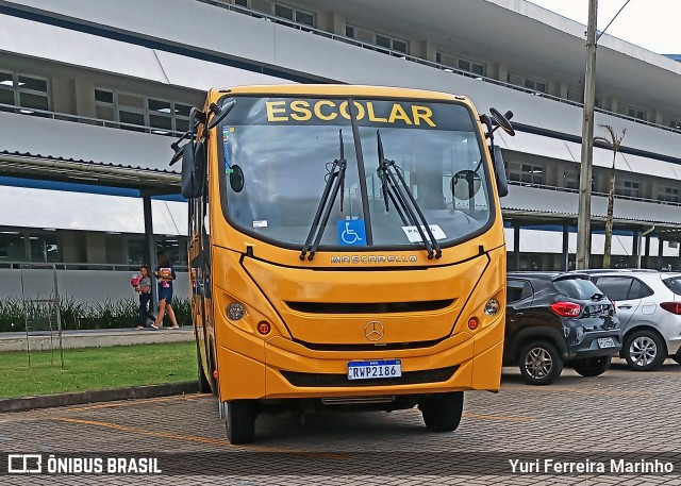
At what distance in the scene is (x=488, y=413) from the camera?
9.31 meters

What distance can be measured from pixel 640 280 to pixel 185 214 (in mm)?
13787

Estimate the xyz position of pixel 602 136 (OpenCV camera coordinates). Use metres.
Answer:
(12.96, -5.26, 40.53)

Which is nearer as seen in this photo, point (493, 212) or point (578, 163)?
point (493, 212)

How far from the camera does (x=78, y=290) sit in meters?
20.8

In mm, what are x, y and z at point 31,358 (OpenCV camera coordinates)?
(-5483, 2057, 14547)

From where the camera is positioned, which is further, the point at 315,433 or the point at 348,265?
the point at 315,433

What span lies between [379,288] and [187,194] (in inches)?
80.5

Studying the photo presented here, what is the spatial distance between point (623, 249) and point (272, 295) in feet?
123

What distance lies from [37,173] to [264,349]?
43.2 feet

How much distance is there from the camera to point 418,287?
683 cm

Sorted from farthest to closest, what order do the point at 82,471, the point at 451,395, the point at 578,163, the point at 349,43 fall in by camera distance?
1. the point at 578,163
2. the point at 349,43
3. the point at 451,395
4. the point at 82,471

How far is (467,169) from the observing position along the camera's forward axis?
7684 millimetres

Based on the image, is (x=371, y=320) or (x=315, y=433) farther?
(x=315, y=433)

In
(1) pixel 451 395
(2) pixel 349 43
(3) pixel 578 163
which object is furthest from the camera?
(3) pixel 578 163

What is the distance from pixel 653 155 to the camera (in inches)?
1779

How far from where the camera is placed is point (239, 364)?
675 cm

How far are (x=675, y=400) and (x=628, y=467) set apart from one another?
413 cm

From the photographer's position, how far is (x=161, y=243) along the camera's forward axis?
958 inches

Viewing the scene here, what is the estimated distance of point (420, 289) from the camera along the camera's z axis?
6836 millimetres

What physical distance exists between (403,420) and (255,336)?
2.80m

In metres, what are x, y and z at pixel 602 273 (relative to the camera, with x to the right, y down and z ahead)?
(4.58, 0.54, 14.30)

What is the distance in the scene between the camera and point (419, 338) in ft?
22.5
